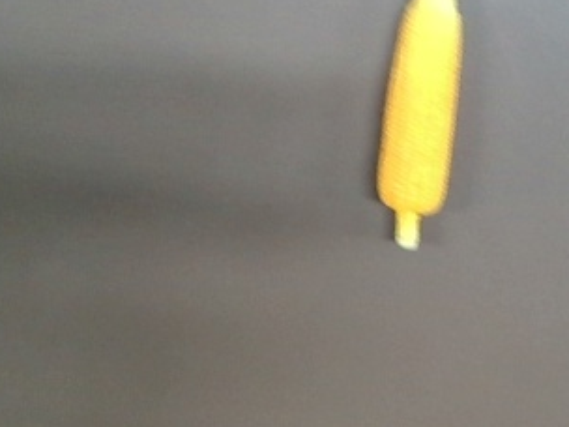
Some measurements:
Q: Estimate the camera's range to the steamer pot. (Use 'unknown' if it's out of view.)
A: unknown
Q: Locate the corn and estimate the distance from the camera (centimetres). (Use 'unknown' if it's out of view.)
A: (423, 102), 50.7 cm
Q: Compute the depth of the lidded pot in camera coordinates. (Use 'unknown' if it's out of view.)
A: unknown
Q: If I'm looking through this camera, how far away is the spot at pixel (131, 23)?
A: 56.1 cm
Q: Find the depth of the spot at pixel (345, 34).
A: 53.9 cm
